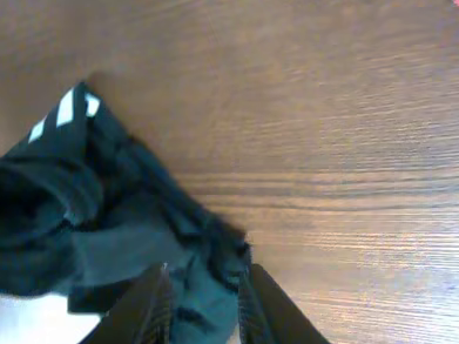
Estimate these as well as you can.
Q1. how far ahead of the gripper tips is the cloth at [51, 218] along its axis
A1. about 0.159m

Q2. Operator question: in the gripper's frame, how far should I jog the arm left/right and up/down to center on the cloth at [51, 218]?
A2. left by 0.113m; down by 0.097m

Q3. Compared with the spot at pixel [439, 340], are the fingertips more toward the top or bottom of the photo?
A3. top

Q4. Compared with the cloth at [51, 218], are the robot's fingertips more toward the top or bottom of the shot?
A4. bottom

